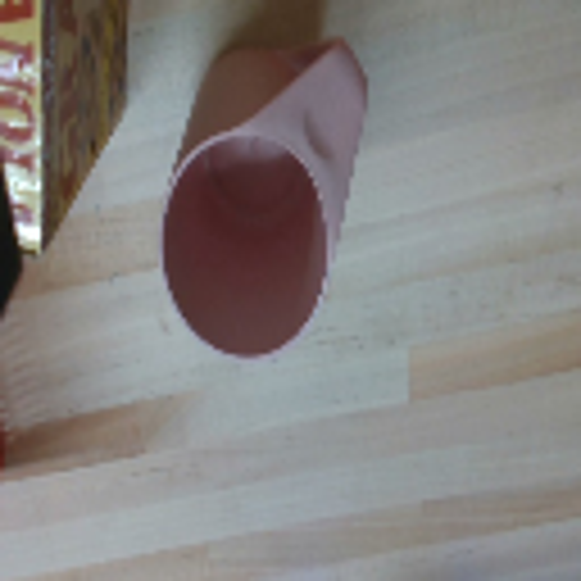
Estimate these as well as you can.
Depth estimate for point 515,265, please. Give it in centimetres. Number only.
36.5
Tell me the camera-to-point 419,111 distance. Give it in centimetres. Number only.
33.2
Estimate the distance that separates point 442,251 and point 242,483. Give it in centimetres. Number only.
19.5
